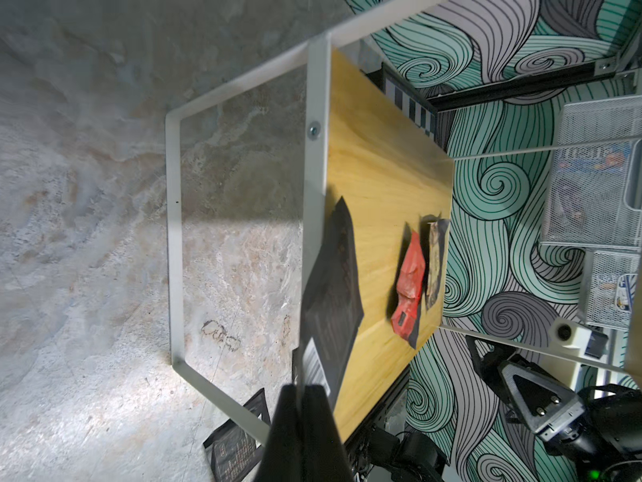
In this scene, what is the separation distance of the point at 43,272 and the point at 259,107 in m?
0.23

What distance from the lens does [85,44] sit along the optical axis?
169 millimetres

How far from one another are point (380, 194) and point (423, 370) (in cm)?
83.2

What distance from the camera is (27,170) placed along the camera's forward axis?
0.15 m

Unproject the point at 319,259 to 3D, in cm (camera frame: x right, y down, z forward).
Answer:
(-0.1, 0.7, 11.3)

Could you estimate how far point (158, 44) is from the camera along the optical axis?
206 mm

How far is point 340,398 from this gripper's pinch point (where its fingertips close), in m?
0.07

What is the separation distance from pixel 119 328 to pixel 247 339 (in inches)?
5.34

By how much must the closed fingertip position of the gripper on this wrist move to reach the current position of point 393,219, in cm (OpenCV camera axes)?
(5.7, -6.6, 10.3)

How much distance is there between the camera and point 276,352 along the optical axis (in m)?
0.34

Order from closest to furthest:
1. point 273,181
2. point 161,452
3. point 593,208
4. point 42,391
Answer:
point 42,391 → point 161,452 → point 273,181 → point 593,208

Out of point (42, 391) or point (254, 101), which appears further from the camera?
point (254, 101)

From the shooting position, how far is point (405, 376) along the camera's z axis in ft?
2.73

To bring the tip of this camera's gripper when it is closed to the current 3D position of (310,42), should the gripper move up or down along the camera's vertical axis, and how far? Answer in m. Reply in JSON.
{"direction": "up", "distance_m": 0.135}

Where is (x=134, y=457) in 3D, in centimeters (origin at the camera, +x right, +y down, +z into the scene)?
(-15.5, 16.8, 21.0)

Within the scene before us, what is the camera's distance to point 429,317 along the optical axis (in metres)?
0.31

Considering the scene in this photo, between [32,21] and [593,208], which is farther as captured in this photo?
[593,208]

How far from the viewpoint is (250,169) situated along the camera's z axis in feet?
0.95

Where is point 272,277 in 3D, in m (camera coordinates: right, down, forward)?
(-0.061, 0.043, 0.330)

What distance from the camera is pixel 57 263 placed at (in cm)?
16.4

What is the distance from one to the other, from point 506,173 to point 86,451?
2.921 feet

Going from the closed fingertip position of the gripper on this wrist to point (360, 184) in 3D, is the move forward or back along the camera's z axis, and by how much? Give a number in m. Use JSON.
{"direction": "forward", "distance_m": 0.057}

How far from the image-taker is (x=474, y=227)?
765mm

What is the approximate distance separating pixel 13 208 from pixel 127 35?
0.442 ft

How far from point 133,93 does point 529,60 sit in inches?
30.51

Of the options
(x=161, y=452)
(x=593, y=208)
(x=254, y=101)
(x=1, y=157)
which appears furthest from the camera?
(x=593, y=208)

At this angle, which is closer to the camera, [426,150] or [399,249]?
[399,249]
